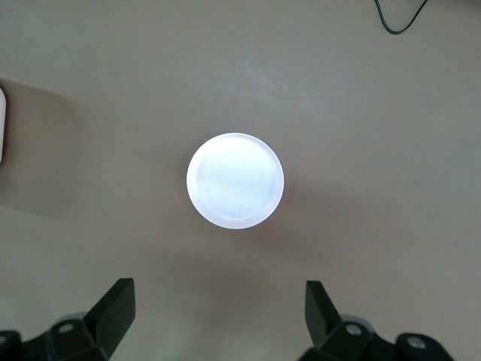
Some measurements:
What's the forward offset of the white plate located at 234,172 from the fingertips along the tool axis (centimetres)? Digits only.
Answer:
40.1
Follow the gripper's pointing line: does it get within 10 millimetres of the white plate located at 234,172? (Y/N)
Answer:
N
